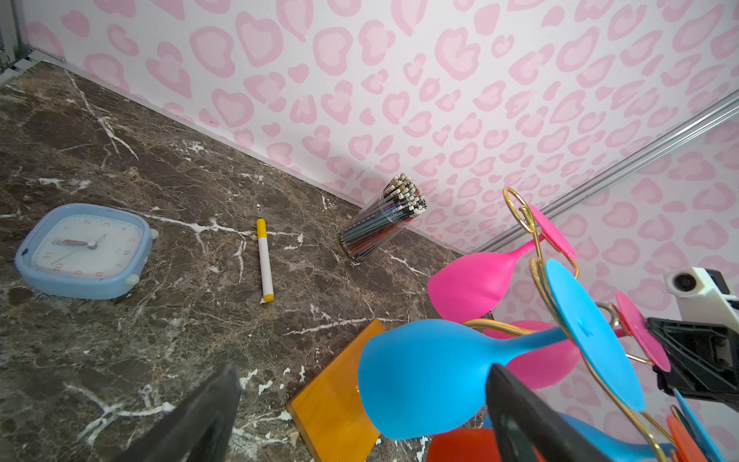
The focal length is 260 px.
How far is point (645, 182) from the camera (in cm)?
68.8
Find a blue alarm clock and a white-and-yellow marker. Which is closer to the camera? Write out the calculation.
Blue alarm clock: pixel (83, 252), depth ≈ 26.9 cm
White-and-yellow marker: pixel (268, 292), depth ≈ 39.6 cm
Comparison: 26.9 < 39.6
Closer to the camera: blue alarm clock
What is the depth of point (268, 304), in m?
0.401
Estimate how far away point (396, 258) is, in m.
0.668
